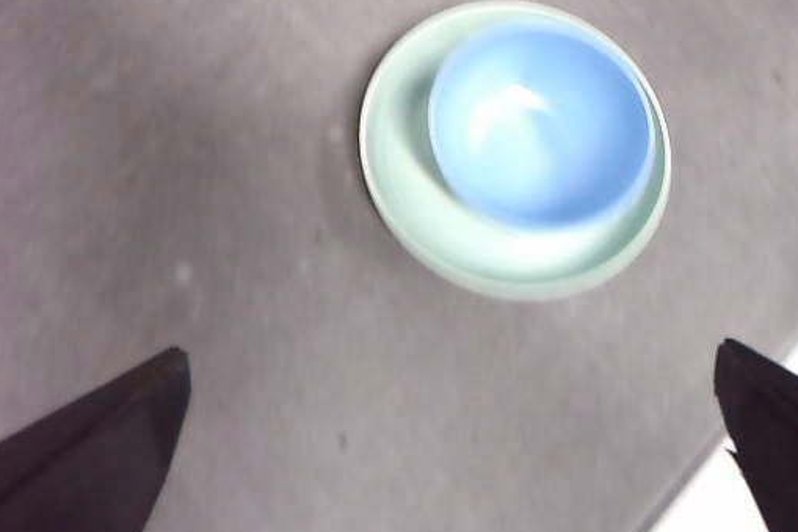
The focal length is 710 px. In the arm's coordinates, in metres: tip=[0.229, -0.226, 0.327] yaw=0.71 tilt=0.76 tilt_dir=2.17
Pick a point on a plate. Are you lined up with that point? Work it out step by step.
Plate: at (395, 168)
Where the gripper would land if it went straight down: (404, 455)
Error right in the image ≈ -0.011 m
Error up in the image ≈ 0.167 m
Image right, in the arm's axes = (cos(yaw), sin(yaw)) = (cos(0.71), sin(0.71)) = (0.758, 0.652)
Image up, in the arm's axes = (-sin(yaw), cos(yaw)) = (-0.652, 0.758)
Move = error right * image right + error up * image up = -0.011 * (0.758, 0.652) + 0.167 * (-0.652, 0.758) = (-0.117, 0.119) m
New position = tip + move = (0.229, -0.226) + (-0.117, 0.119) = (0.112, -0.107) m
Length of the move = sqrt((-0.117)^2 + 0.119^2) = 0.167 m
Lined up (within 0.02 m)? 0.167 >= 0.02, so no
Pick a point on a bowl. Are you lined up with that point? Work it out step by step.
Bowl: at (540, 126)
Where the gripper would land if it went straight down: (404, 455)
Error right in the image ≈ 0.083 m
Error up in the image ≈ 0.201 m
Image right, in the arm's axes = (cos(yaw), sin(yaw)) = (cos(0.71), sin(0.71)) = (0.758, 0.652)
Image up, in the arm's axes = (-sin(yaw), cos(yaw)) = (-0.652, 0.758)
Move = error right * image right + error up * image up = 0.083 * (0.758, 0.652) + 0.201 * (-0.652, 0.758) = (-0.068, 0.206) m
New position = tip + move = (0.229, -0.226) + (-0.068, 0.206) = (0.161, -0.020) m
Length of the move = sqrt((-0.068)^2 + 0.206^2) = 0.217 m
Lined up (within 0.02 m)? 0.217 >= 0.02, so no
